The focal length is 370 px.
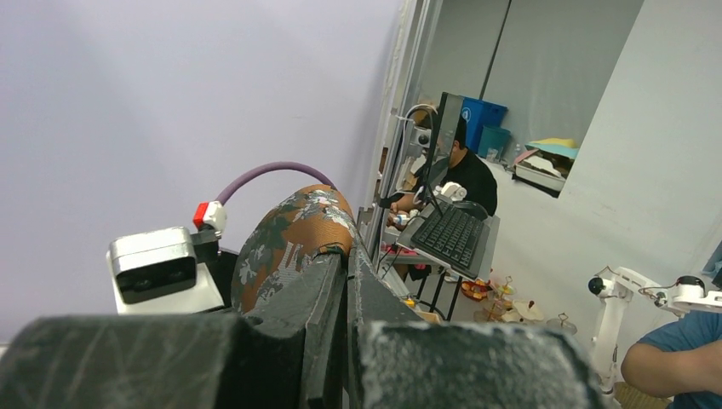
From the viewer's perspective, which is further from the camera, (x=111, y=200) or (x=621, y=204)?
(x=621, y=204)

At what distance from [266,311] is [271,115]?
2.636 ft

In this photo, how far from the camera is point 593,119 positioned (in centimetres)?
239.5

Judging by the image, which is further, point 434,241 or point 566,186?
point 566,186

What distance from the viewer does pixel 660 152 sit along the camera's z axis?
6.762 feet

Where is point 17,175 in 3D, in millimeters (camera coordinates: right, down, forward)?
(-660, -64, 704)

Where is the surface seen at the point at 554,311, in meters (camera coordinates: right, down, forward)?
(1.398, 0.730, 2.611)

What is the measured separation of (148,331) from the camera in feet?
0.108

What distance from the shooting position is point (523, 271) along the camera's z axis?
2856 mm

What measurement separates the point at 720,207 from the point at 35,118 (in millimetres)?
2688

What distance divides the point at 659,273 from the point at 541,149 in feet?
3.548

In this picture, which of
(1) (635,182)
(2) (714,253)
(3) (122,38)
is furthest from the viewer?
(1) (635,182)

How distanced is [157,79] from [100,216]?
12.35 inches

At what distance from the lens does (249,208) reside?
87.5 centimetres

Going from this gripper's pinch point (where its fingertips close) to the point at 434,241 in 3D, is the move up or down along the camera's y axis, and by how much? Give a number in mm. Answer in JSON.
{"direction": "down", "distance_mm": 49}

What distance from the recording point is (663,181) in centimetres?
204.4

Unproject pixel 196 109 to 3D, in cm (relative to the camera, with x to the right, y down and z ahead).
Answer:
(-34.1, -20.9, 76.9)

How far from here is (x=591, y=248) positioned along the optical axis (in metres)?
2.401

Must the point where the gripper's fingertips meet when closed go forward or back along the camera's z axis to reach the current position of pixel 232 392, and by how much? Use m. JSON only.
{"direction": "back", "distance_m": 0.113}

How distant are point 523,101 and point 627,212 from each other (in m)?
1.356

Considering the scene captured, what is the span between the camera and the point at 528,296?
281.0 cm

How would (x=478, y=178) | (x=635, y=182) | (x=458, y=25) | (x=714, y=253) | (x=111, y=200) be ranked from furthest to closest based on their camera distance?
1. (x=458, y=25)
2. (x=635, y=182)
3. (x=714, y=253)
4. (x=478, y=178)
5. (x=111, y=200)

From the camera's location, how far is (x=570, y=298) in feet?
8.252

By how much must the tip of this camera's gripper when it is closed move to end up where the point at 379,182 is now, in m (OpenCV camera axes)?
(0.059, -0.086, 0.818)

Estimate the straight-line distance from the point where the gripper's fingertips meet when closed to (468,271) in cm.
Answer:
58.0

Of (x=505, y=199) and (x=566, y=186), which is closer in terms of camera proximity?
(x=566, y=186)

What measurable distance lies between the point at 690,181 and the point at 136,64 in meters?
2.524
